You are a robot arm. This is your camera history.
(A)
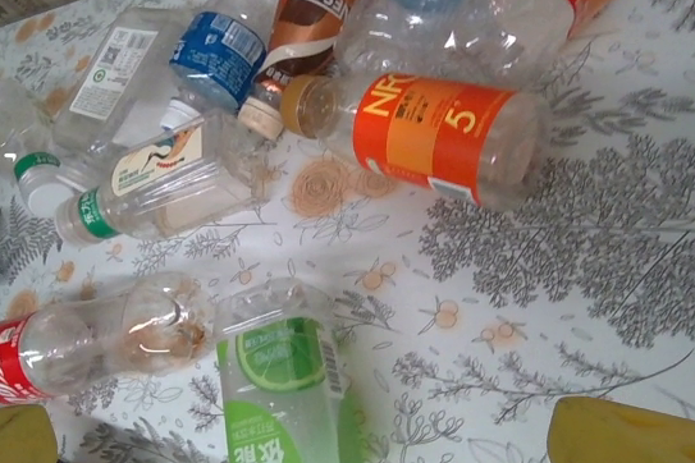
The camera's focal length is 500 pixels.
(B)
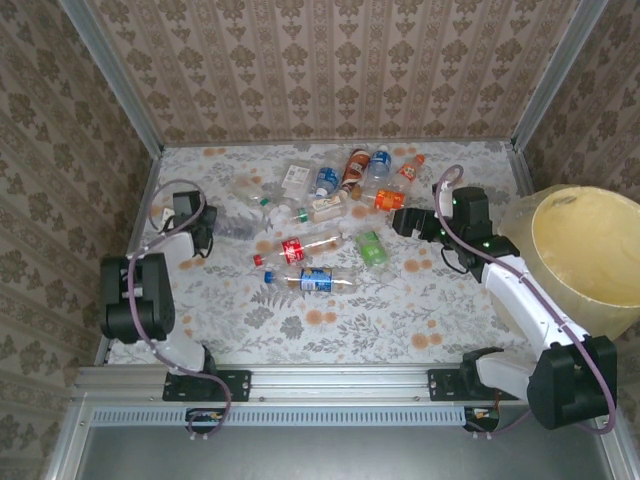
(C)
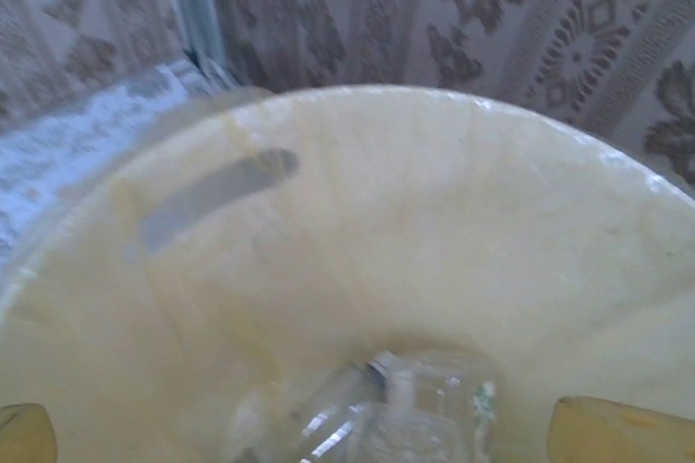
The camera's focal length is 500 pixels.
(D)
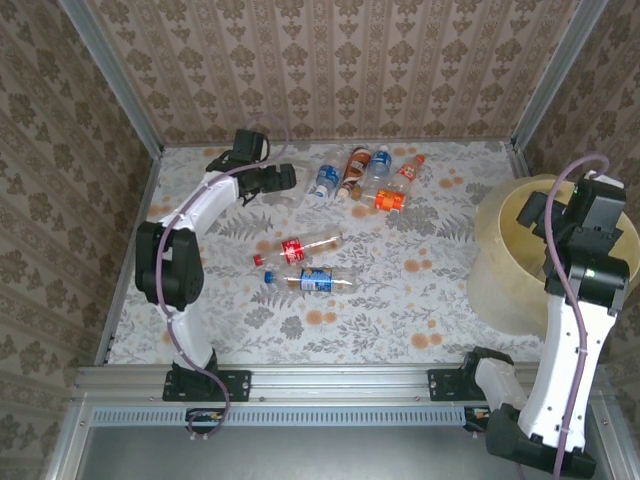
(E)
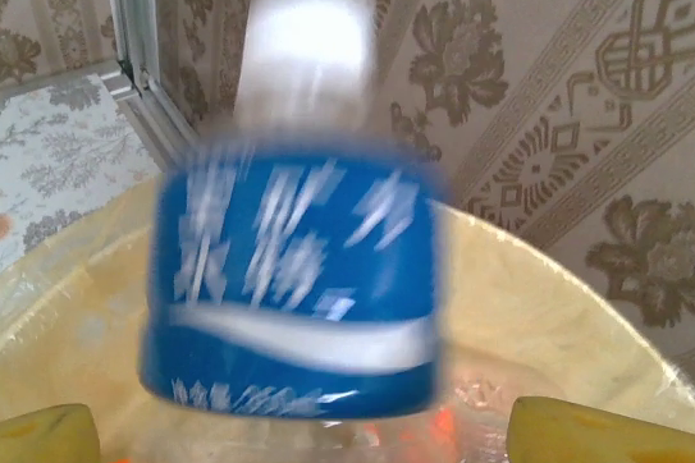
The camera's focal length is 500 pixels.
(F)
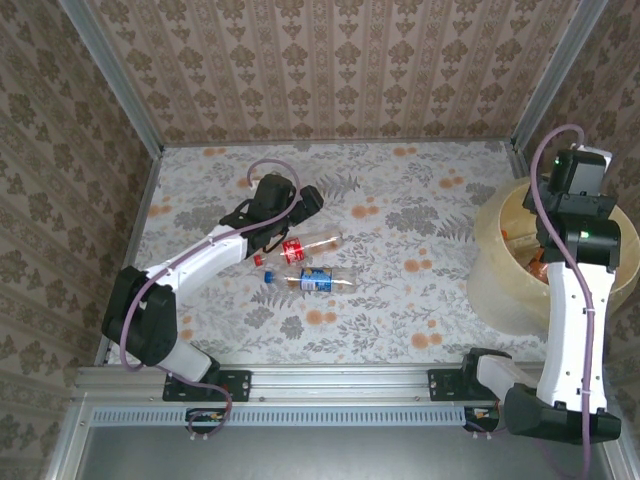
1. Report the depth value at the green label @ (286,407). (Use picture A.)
about 0.227 m
